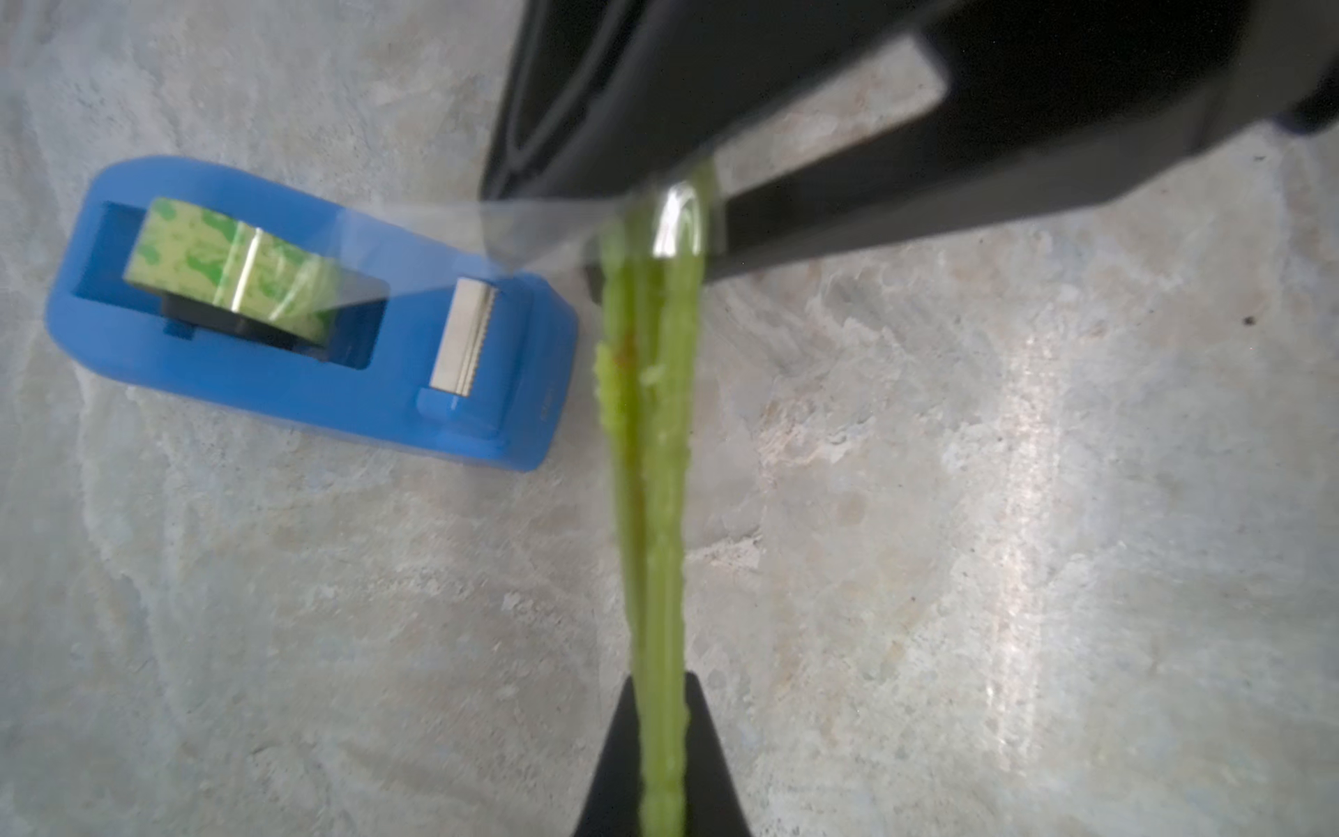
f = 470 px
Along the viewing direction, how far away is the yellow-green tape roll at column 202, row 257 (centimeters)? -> 9.9
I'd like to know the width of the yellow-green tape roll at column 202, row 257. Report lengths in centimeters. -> 1.8
